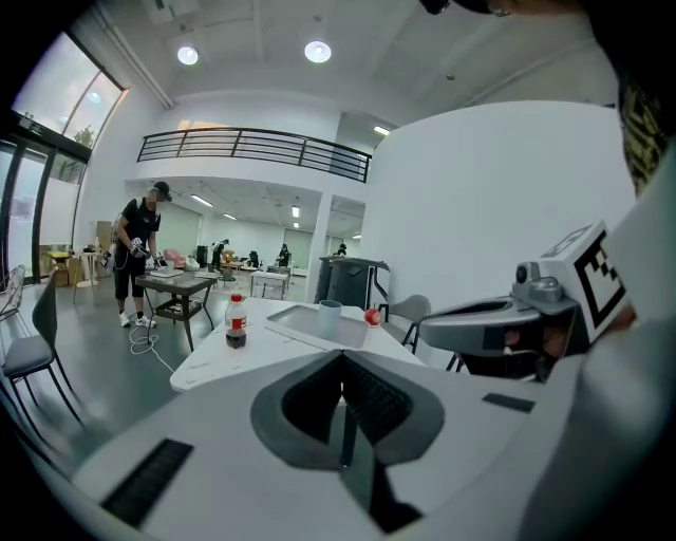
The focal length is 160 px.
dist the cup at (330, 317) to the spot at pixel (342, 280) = 4.1 ft
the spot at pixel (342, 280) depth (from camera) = 5.8 ft
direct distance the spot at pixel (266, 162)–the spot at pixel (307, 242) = 10.2 ft
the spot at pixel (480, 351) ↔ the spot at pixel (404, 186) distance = 8.2 ft
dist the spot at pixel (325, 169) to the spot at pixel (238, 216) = 13.1 ft
